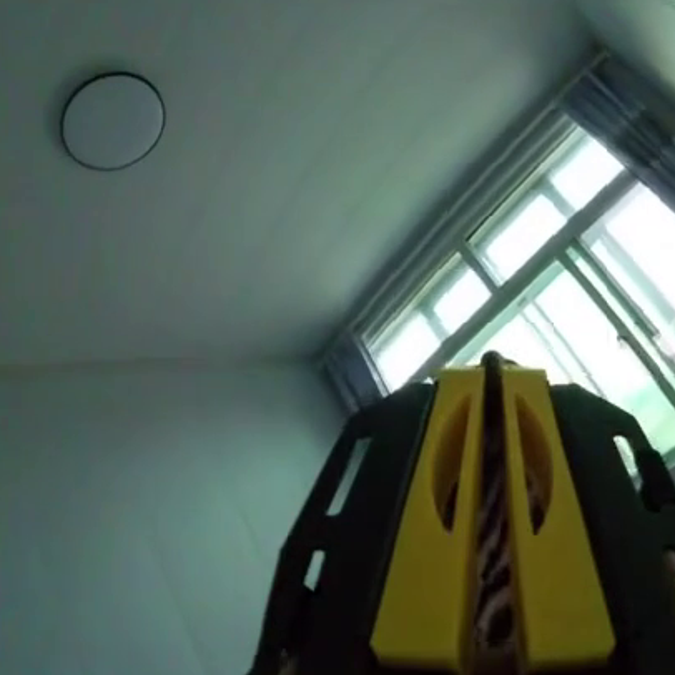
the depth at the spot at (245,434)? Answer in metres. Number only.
3.17
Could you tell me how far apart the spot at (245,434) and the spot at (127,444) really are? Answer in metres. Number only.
0.79
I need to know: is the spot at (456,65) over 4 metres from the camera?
No.
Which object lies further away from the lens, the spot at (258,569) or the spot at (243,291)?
spot at (243,291)
